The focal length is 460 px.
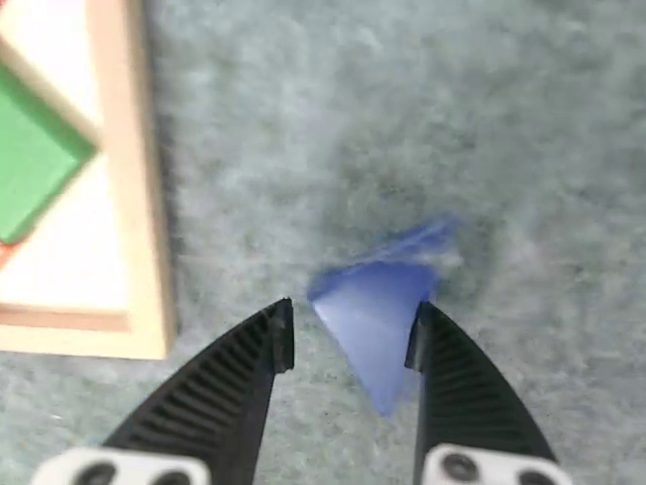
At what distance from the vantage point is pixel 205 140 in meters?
0.120

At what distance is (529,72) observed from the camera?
0.362ft

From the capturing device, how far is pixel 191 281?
13.7cm

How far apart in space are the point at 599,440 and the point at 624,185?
89 millimetres

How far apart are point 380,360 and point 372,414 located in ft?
0.104

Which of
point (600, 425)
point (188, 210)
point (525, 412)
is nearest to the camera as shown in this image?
point (525, 412)

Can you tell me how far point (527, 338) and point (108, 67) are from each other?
13.6cm

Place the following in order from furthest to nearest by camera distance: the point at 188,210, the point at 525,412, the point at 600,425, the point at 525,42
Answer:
the point at 600,425 → the point at 188,210 → the point at 525,42 → the point at 525,412

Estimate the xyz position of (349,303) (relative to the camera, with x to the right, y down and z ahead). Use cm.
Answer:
(0.9, 1.9, 12.8)

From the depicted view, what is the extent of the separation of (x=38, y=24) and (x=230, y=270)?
0.077 metres

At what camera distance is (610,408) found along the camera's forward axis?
14.9 cm

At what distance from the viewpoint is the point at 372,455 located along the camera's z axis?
159 mm

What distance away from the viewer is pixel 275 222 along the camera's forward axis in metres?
0.128

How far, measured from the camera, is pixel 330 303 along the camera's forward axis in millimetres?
128

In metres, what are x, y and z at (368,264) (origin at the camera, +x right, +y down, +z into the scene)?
(0.015, 0.008, 0.131)

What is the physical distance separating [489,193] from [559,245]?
25mm

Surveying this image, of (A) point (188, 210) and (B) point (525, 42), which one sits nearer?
(B) point (525, 42)

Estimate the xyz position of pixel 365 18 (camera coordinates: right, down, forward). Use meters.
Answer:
(0.011, -0.051, 0.107)

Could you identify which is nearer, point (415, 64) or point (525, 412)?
point (525, 412)

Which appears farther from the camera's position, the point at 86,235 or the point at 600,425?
the point at 600,425

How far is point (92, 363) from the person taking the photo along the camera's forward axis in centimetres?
14.9

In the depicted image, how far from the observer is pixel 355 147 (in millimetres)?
119
